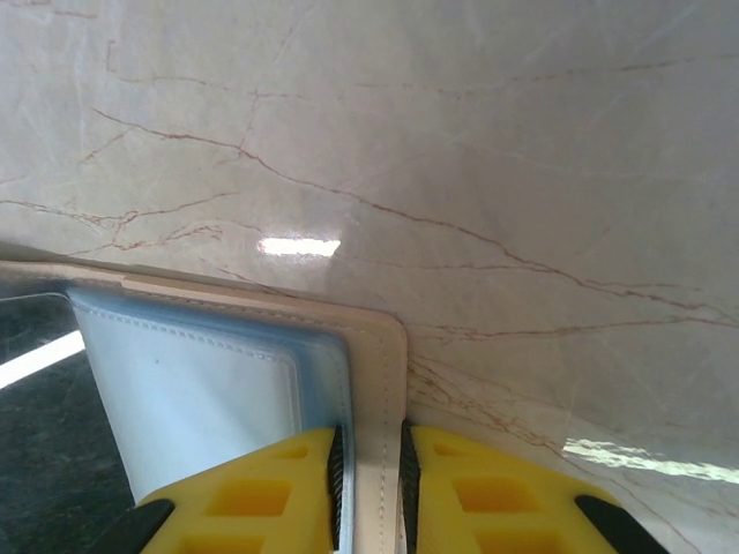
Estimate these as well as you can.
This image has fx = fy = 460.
Query: Compute the depth of pixel (x=624, y=114) in camera coordinates. Report lengths in inches. A rough figure will do.
Result: Around 2 inches.
Query: How far is pixel (x=308, y=189) from me, looking through this camera (inches)? A rough figure will do.
Result: Maybe 3 inches.
Query: Find the depth of pixel (x=357, y=253). Report lengths in inches. A rough figure will do.
Result: The camera is 3 inches from pixel (x=357, y=253).
Query: What depth does the camera see pixel (x=283, y=167) at (inches)? A rough figure will do.
Result: Approximately 3 inches.
Query: I need to know if pixel (x=322, y=98) is closer than 1 inch to the camera. (Y/N)
Result: N
